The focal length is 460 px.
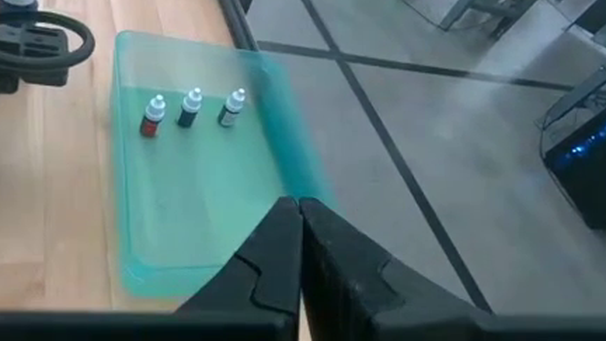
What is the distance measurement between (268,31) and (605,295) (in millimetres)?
2016

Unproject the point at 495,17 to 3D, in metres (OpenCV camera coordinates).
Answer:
(1.579, -1.270, 3.914)

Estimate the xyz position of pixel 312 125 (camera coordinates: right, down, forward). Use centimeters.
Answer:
(3.4, -20.2, 204.9)

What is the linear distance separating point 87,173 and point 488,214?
2.14 m

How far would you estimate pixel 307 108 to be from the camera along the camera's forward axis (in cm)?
210.9

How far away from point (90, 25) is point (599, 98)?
130.41 inches

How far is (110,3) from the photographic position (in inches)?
21.20

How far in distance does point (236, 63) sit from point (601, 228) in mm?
2673

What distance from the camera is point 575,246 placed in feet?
7.89

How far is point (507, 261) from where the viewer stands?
6.840ft

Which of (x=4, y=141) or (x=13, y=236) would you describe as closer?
(x=13, y=236)

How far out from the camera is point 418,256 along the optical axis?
72.70 inches

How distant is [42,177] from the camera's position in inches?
14.27

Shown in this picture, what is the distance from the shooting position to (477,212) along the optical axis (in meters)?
2.21

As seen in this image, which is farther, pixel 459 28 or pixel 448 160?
pixel 459 28

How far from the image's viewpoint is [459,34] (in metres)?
3.54

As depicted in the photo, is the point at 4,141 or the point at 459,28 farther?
the point at 459,28
